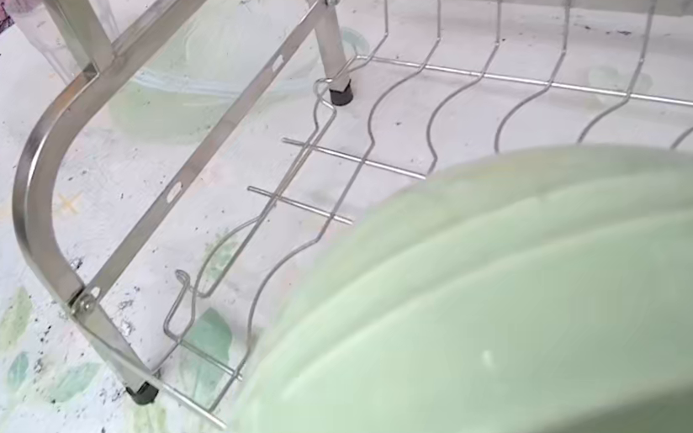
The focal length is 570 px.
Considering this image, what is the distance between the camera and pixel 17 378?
0.31 metres

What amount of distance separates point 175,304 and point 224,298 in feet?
0.10

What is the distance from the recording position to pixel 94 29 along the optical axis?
208 millimetres

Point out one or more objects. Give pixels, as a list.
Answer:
- pale green bowl (618, 323)

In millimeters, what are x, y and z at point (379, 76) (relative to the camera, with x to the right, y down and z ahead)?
(21, -96, 417)

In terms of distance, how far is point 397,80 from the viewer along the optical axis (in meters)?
0.41

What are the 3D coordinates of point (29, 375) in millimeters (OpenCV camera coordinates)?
(-187, 89, 313)

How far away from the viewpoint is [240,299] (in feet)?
1.06

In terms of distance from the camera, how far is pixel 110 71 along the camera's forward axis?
21.8cm

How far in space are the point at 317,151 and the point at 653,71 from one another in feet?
0.67

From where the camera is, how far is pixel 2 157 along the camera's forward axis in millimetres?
441

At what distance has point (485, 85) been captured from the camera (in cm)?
39.5

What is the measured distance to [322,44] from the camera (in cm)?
37.2

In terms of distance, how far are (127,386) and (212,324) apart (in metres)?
0.06
